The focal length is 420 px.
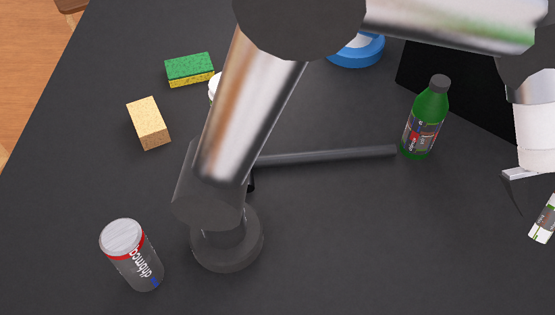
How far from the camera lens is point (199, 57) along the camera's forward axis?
897 millimetres

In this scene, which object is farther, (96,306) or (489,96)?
(489,96)

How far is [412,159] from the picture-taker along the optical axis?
75.8cm

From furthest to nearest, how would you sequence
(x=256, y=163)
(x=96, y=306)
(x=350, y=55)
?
(x=350, y=55), (x=256, y=163), (x=96, y=306)

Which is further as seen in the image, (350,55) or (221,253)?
(350,55)

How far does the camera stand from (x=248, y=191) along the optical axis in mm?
717

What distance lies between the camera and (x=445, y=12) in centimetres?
33.4

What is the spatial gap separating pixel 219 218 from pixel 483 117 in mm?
553

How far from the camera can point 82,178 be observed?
0.744 m

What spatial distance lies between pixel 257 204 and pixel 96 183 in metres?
0.287

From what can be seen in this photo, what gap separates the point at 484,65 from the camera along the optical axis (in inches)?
28.37

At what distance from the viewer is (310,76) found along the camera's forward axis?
2.941 ft

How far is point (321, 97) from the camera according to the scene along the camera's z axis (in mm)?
859

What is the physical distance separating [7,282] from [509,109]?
2.839 feet

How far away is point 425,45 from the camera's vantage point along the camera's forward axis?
777 mm

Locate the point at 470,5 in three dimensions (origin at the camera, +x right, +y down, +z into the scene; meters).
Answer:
(0.158, -0.124, 0.343)

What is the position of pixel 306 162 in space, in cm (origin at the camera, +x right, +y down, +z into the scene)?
(5.2, 0.9, 74.0)

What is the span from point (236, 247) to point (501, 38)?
1.413 feet

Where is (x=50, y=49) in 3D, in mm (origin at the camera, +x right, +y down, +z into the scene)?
(-1295, -617, 2400)

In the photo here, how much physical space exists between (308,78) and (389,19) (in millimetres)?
577

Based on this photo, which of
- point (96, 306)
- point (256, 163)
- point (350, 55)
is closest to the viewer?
point (96, 306)

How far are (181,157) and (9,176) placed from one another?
0.303m
